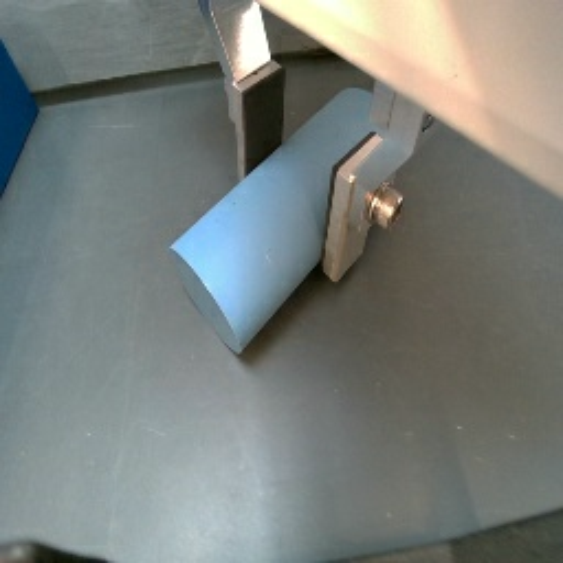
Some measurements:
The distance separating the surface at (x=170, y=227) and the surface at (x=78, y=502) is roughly 9.2 centimetres.
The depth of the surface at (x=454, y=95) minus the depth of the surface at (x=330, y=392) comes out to -6.0 centimetres.
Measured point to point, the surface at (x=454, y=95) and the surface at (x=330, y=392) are 8.2 centimetres apart.
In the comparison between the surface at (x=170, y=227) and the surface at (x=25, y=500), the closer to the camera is the surface at (x=25, y=500).
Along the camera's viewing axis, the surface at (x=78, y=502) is 11.2 centimetres out.
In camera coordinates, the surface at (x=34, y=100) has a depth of 21.9 centimetres.
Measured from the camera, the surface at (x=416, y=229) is 15.3 centimetres away.
